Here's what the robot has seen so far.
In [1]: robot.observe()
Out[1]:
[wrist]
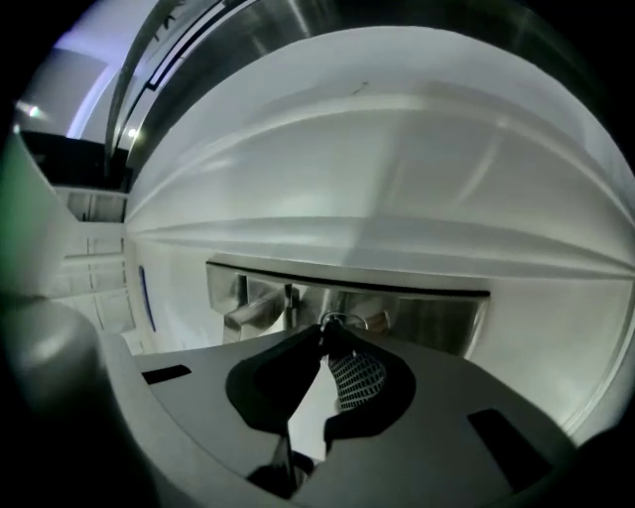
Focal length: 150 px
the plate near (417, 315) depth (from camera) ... 4.3 inches.
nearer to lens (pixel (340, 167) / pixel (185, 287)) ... Pixel (340, 167).
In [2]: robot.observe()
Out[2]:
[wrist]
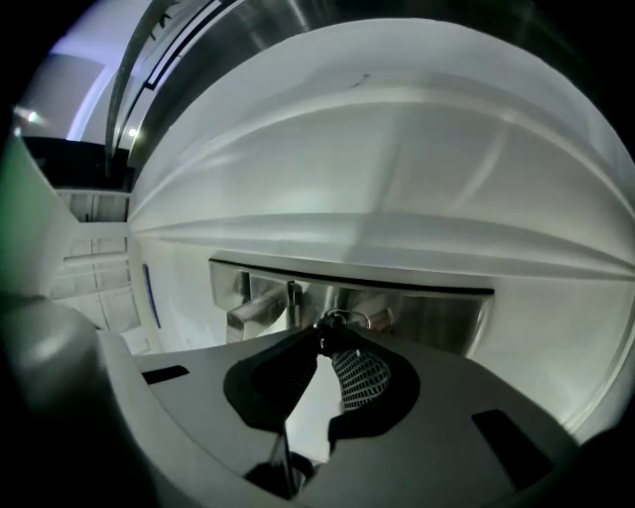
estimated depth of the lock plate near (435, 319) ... 3.5 inches.
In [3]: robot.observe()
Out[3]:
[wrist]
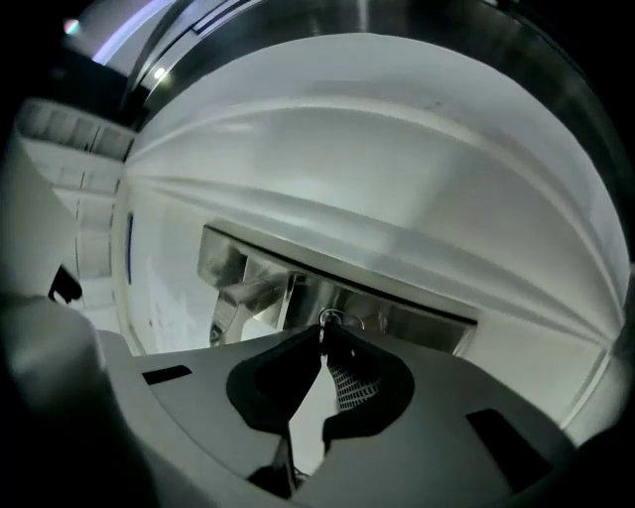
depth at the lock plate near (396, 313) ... 4.5 inches.
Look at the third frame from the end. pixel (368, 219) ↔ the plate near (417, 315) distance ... 3.8 inches.
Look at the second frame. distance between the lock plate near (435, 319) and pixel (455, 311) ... 0.6 inches.
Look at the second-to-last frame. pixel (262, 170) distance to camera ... 3.6 inches.
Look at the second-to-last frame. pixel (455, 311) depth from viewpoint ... 3.3 inches.
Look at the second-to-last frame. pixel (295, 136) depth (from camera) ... 3.1 inches.
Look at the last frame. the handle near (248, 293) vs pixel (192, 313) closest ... The handle near (248, 293).
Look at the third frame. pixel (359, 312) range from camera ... 4.7 inches.
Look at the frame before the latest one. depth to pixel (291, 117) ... 3.0 inches.
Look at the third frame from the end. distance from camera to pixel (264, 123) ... 3.4 inches.
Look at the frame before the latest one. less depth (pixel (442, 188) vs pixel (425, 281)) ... Pixel (442, 188).
